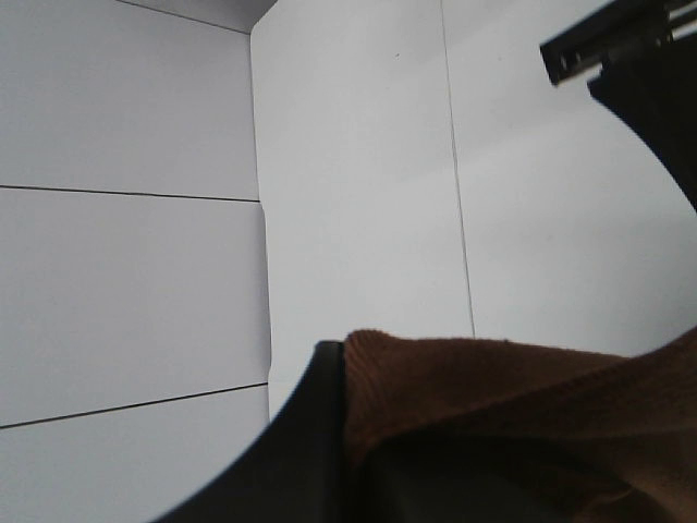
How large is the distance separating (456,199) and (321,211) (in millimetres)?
335

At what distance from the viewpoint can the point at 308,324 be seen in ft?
3.410

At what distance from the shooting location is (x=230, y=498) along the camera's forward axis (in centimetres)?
6.3

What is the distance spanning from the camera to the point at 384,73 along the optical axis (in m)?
0.850

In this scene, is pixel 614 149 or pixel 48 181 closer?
pixel 614 149

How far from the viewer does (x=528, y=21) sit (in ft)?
2.084

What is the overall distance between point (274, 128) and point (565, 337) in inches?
29.92

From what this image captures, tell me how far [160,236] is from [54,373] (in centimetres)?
29.8

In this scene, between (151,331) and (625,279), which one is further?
(151,331)

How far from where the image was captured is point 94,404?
94.4 centimetres

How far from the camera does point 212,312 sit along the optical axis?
1.098 meters

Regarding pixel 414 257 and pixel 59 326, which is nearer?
pixel 414 257

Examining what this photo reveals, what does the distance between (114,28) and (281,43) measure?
0.321m

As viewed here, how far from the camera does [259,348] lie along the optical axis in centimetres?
115.1

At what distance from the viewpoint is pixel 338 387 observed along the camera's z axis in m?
0.094

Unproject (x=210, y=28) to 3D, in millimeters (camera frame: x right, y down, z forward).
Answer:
(-296, -456, 1182)

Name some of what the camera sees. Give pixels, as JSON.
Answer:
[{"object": "towel", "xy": [501, 404]}]

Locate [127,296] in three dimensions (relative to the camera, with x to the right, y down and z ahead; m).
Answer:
(-0.405, 0.110, 1.002)
